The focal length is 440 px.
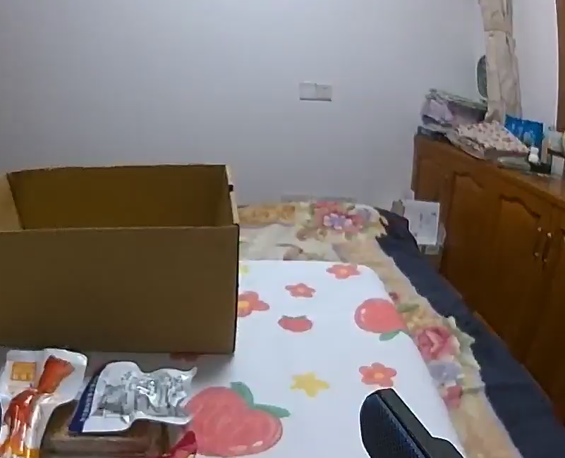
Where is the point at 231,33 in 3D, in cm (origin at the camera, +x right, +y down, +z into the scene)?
(-21.6, -98.4, 202.0)

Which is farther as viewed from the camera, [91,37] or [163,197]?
[91,37]

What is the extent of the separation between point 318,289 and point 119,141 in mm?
1913

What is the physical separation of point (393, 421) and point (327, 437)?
0.224 metres

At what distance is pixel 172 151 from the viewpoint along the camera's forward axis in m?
2.184

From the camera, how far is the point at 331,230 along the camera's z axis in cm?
145.3

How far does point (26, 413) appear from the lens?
0.233 meters

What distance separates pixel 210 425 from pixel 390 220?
4.336ft

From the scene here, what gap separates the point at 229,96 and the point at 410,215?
3.566ft

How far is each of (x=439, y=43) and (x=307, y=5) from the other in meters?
0.767

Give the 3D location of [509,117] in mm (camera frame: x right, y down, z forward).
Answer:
(1121, -540, 1849)

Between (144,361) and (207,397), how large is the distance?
0.237ft

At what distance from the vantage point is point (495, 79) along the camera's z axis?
184.7 cm

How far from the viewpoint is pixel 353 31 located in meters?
2.100

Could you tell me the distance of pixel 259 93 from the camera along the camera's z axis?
2150 millimetres

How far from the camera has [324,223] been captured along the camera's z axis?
148.0 cm

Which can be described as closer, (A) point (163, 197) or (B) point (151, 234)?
(B) point (151, 234)

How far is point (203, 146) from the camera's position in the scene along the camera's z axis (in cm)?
220.1

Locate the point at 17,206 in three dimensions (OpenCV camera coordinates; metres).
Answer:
(-0.355, -0.037, 0.510)

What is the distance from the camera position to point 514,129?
180.5 cm

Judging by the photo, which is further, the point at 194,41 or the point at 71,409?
the point at 194,41

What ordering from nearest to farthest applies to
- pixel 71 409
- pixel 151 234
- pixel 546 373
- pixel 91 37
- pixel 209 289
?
pixel 71 409 → pixel 151 234 → pixel 209 289 → pixel 546 373 → pixel 91 37

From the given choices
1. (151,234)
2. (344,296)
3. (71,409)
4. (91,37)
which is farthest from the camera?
(91,37)
